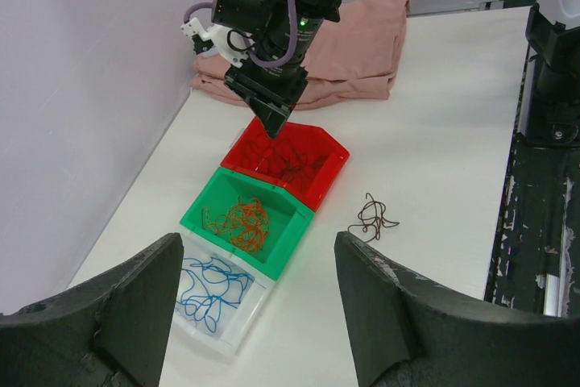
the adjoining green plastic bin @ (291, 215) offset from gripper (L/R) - 0.051 meters to the right
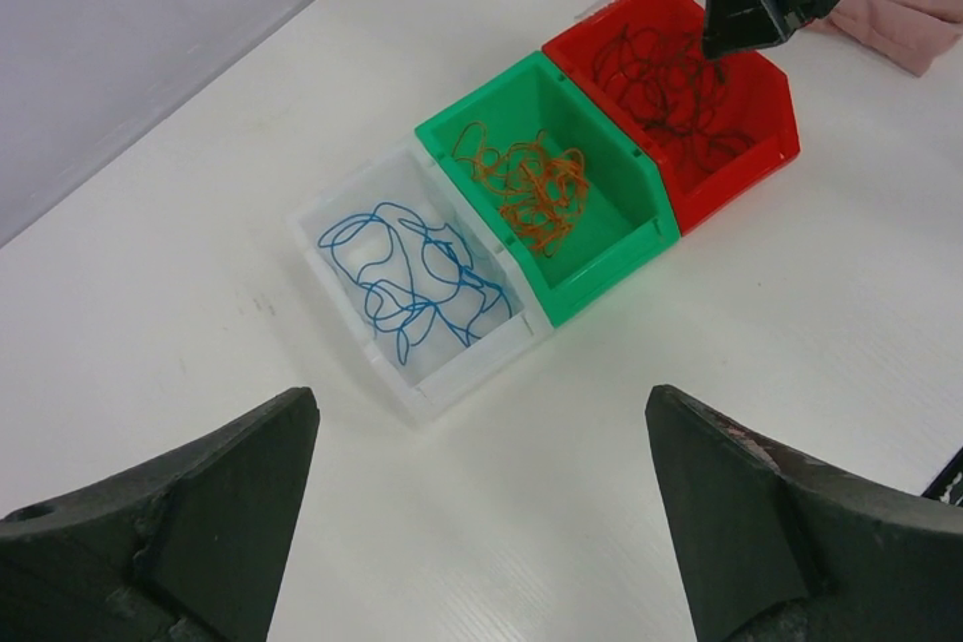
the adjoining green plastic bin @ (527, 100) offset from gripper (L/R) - 0.037 meters to the right
